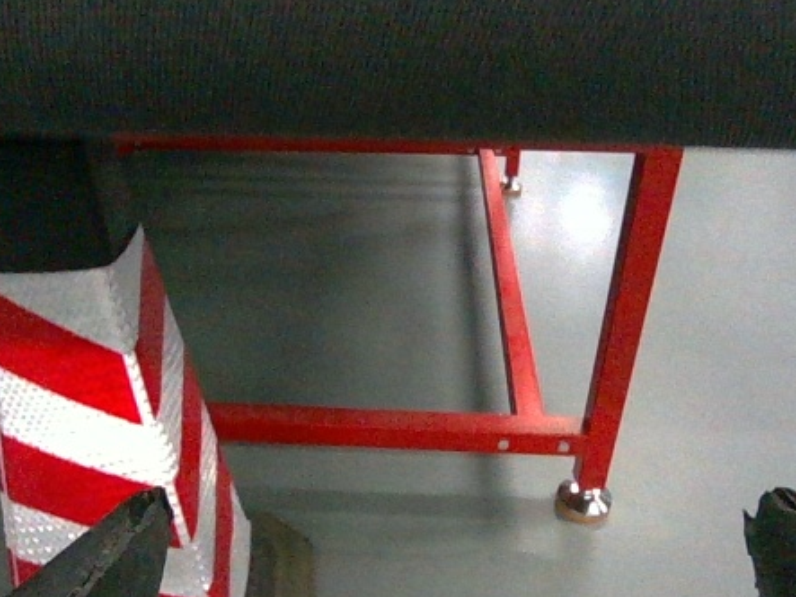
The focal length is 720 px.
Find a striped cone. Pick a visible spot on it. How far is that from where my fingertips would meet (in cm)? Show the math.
Where the fingertips would meet: at (454, 509), depth ≈ 10.1 cm
Striped cone: at (99, 416), depth ≈ 59.0 cm
Ahead = object depth − fingertip depth = 59.0 − 10.1 = 48.9 cm
Right of the fingertips ≈ -24.7 cm
Down from the fingertips ≈ 3.5 cm
Distance = √(ahead² + right² + down²) = √(48.9² + (-24.7)² + 3.5²) = 54.9 cm
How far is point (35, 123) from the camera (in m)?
0.186
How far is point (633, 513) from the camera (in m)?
1.013
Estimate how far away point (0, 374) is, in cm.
56.0
